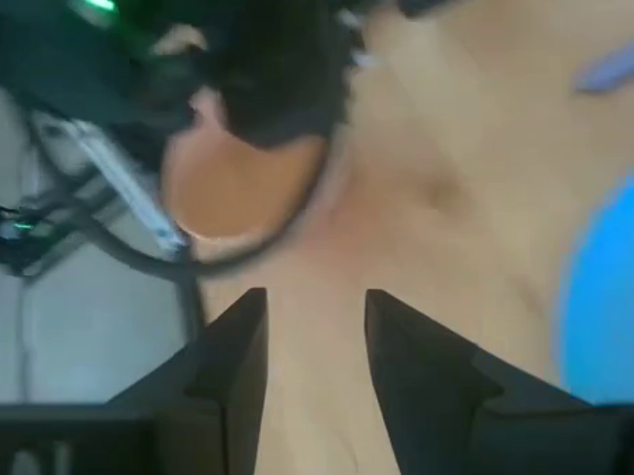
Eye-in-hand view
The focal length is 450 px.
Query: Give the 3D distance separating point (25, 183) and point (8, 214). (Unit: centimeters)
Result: 229.1 centimetres
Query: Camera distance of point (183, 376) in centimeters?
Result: 6.2 centimetres
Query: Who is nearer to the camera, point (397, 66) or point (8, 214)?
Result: point (397, 66)
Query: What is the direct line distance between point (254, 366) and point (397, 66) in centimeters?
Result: 33.9 centimetres
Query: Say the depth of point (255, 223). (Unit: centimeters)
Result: 33.4 centimetres
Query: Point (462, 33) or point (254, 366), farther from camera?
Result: point (462, 33)
